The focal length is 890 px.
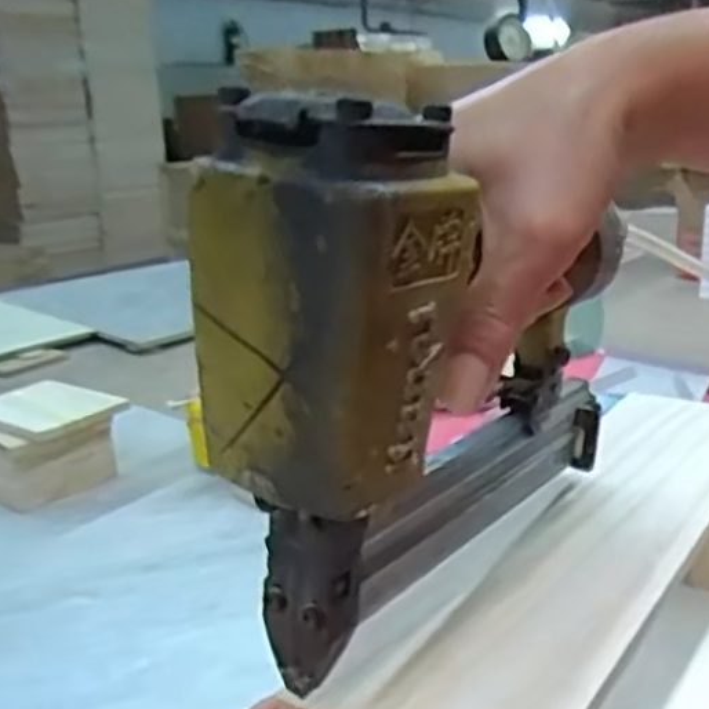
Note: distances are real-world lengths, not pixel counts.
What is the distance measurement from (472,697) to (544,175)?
0.16 meters

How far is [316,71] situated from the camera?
1.45m

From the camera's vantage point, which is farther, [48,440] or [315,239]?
[48,440]

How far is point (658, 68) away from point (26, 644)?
0.46 metres

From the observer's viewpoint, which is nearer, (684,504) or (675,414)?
(684,504)

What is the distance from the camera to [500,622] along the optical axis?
315 mm

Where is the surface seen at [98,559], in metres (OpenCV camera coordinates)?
(-0.179, 0.143, 0.635)

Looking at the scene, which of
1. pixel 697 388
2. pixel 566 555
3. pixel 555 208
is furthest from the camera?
pixel 697 388

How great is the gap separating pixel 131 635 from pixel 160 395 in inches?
24.63

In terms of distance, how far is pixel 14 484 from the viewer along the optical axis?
0.70m

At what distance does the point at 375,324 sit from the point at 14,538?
546 mm

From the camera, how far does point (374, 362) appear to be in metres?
0.21

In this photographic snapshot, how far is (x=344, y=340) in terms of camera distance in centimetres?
20.9

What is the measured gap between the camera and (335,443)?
0.22 meters

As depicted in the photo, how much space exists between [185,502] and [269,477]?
49.9 cm

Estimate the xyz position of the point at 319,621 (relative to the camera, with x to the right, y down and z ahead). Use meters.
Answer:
(-0.010, 0.077, 0.257)

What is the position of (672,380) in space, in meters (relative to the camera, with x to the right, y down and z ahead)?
(0.338, 0.027, 0.931)

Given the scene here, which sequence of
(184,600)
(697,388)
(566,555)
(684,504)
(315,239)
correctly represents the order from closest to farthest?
(315,239) → (566,555) → (684,504) → (184,600) → (697,388)

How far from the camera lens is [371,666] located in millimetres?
294

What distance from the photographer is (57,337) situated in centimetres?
125.4

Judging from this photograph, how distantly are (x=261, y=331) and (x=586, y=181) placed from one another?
11.3 centimetres

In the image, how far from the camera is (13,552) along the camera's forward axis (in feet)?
2.13

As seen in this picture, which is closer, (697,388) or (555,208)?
(555,208)
